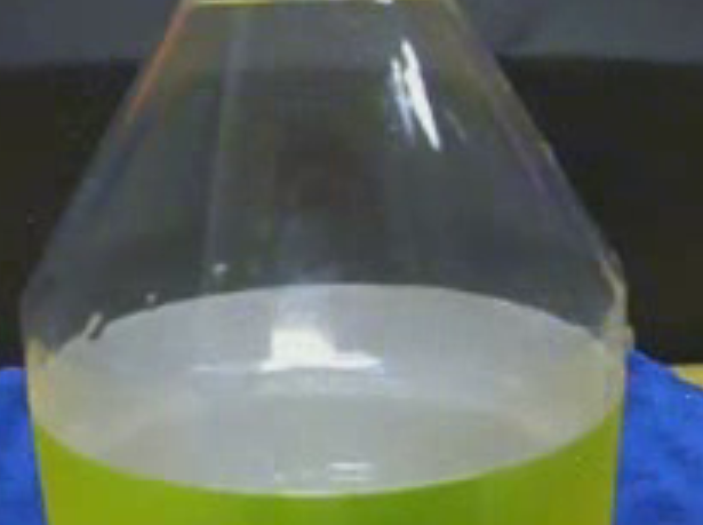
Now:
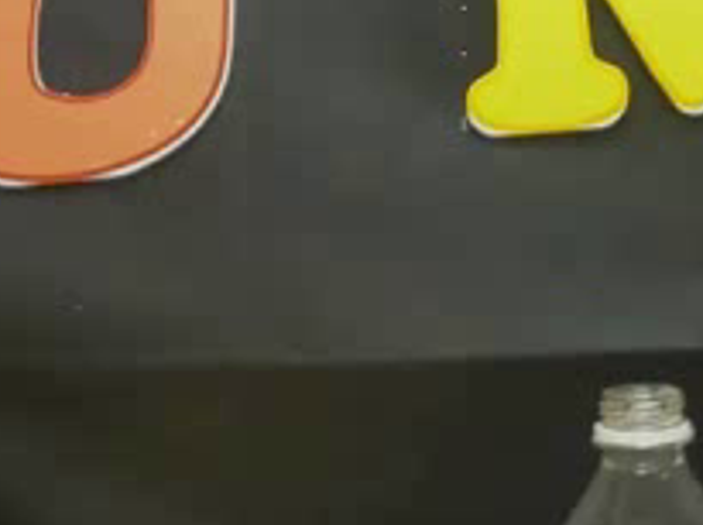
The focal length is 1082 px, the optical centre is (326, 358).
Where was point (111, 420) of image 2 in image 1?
out of view
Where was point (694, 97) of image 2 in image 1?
out of view
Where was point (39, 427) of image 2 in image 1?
out of view
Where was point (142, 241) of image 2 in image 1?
out of view
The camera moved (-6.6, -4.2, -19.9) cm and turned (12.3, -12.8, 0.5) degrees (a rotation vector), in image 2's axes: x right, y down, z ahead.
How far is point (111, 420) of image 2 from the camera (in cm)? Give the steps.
Match in image 1: out of view, so can't triangulate
Depth: about 73.5 cm
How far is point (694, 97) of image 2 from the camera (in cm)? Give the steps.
Match in image 1: out of view, so can't triangulate
Depth: about 64.3 cm
